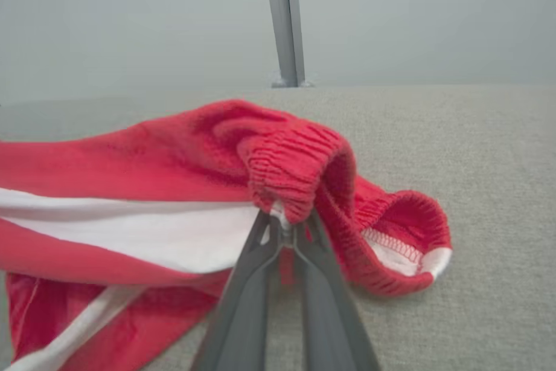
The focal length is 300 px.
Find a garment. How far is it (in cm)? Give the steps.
Location: (108, 216)
Endpoints: (168, 116), (178, 336)
Size in the image = sqrt((178 - 168)^2 + (336 - 116)^2) = 220 px
Real size ≈ 10.7 cm
Depth = focal length * real size / size in the image = 300 * 10.7 / 220 = 14.6 cm
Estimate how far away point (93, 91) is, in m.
0.830
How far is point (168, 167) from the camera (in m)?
0.143
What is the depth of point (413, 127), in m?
0.258
